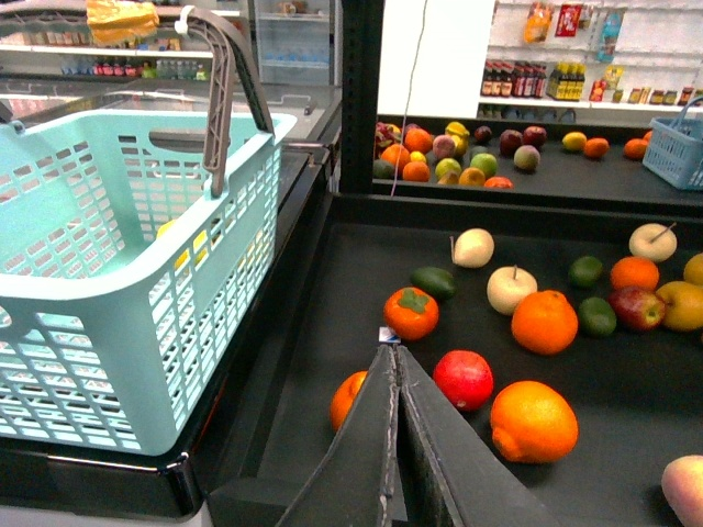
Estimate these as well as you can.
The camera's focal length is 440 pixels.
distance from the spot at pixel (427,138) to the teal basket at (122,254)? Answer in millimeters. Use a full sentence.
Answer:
The direct distance between the spot at pixel (427,138) and the teal basket at (122,254) works out to 1149 mm.
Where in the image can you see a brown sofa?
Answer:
This photo doesn't show any brown sofa.
